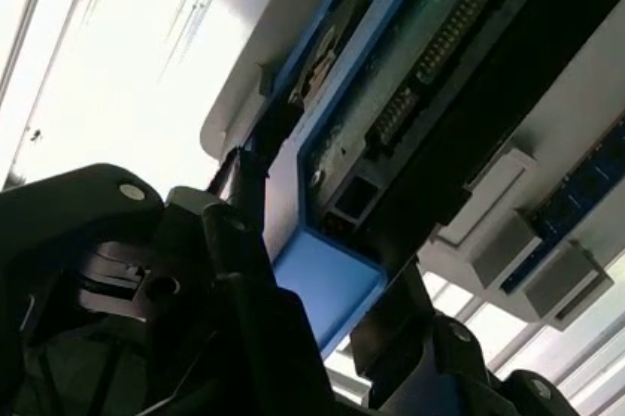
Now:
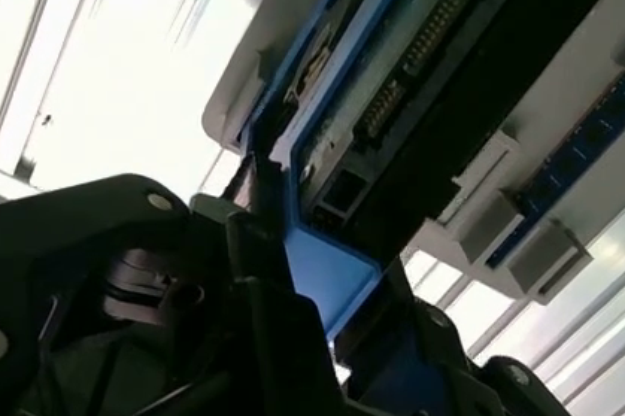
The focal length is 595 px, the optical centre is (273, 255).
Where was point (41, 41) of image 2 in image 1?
[28, 52]
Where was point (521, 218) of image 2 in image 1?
[538, 241]
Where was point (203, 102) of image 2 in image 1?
[202, 116]
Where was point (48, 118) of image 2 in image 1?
[37, 133]
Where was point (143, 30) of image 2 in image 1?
[138, 41]
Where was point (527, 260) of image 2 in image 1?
[544, 284]
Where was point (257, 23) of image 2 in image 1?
[259, 33]
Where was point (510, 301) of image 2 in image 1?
[526, 324]
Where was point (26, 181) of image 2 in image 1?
hidden
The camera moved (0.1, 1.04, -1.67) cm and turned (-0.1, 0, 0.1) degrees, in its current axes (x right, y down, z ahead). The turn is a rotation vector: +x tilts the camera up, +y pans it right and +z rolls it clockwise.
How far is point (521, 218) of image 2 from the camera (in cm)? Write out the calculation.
Match in image 1: (538, 241)
Lens distortion: small
With the camera's turn undone = (538, 241) rotated by (0.1, 0, -0.1) degrees = (538, 239)
Disparity in y = 239 - 218 = 21 px
Pixels from centre = 239 - 255 = -16 px
Depth = (focal length × move down - pixels from centre × move ahead) / disparity = (595 × 1.04 - (-16) × (-1.67)) / 21 = (618.8 - 26.72) / 21 = 592.08 / 21 = 28.2 cm
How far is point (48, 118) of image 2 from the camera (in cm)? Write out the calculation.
Match in image 1: (37, 133)
Lens distortion: small
With the camera's turn undone = (37, 133) rotated by (0.1, 0, -0.1) degrees = (37, 132)
Disparity in y = 132 - 118 = 14 px
Pixels from centre = 132 - 255 = -123 px
Depth = (focal length × move down - pixels from centre × move ahead) / disparity = (595 × 1.04 - (-123) × (-1.67)) / 14 = (618.8 - 205.41) / 14 = 413.39 / 14 = 29.5 cm
